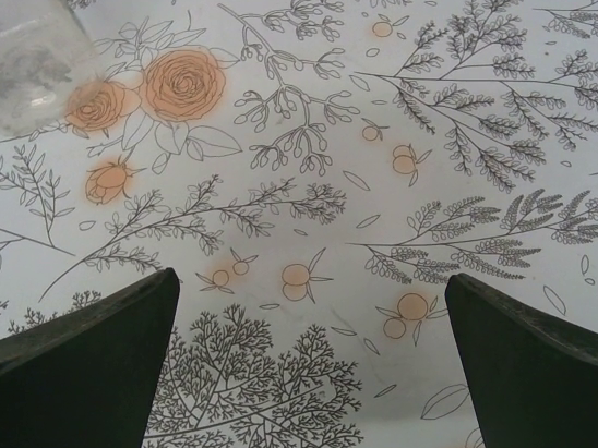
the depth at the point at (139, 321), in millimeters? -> about 120 millimeters
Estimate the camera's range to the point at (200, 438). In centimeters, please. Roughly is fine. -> about 16 centimeters
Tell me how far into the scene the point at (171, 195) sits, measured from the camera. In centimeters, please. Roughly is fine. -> about 19 centimeters
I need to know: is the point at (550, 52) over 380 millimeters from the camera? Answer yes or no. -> no
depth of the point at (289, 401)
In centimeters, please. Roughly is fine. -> about 16 centimeters
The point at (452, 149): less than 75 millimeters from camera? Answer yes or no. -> no
